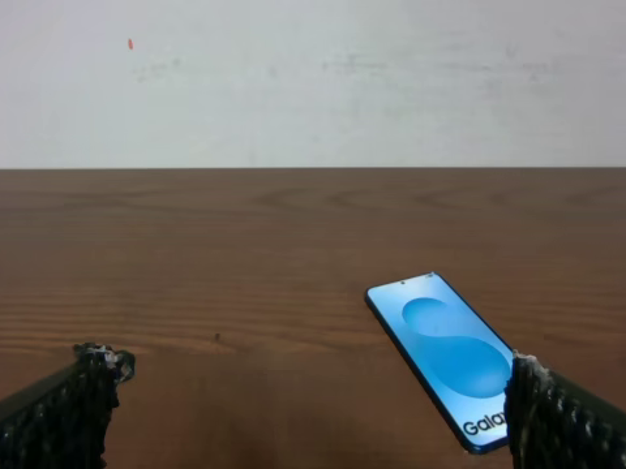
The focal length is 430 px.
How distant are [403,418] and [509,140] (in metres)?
0.478

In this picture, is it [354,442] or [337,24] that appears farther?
[337,24]

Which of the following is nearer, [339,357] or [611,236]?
[339,357]

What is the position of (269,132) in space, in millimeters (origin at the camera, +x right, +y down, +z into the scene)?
(-61, -143, 593)

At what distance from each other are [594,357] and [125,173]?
1.905 feet

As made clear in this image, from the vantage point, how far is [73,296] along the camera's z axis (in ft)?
1.232

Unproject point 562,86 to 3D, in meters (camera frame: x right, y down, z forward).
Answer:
(0.341, -0.202, 0.570)

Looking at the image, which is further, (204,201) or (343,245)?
(204,201)

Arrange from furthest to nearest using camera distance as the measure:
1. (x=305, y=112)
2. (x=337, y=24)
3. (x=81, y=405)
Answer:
(x=305, y=112) → (x=337, y=24) → (x=81, y=405)

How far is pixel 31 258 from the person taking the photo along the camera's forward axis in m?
0.424

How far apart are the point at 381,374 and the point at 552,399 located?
0.751 feet

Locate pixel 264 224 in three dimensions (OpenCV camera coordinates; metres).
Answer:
(-0.055, -0.011, 0.478)

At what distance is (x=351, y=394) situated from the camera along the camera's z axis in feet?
0.946

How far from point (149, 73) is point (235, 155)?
0.152 metres

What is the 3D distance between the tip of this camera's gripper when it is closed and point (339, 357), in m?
0.228

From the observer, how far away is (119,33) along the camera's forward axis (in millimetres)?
527

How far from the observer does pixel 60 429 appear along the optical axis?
7.9 cm

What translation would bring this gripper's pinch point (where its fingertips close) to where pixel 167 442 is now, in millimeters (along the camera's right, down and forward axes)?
(-89, 94, 164)

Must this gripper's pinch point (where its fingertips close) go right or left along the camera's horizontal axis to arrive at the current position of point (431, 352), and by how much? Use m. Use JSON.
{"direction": "right", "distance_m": 0.086}

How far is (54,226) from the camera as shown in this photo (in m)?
0.479

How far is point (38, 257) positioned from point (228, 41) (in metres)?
0.334

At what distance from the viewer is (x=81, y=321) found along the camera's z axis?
1.143ft

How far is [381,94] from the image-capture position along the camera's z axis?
570 mm

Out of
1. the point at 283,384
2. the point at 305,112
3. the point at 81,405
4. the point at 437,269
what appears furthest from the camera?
the point at 305,112

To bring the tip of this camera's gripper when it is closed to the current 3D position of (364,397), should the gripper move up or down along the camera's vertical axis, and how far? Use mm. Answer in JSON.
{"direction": "down", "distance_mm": 77}

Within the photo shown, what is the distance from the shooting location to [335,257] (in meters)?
0.425

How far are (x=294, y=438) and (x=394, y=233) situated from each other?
25.8cm
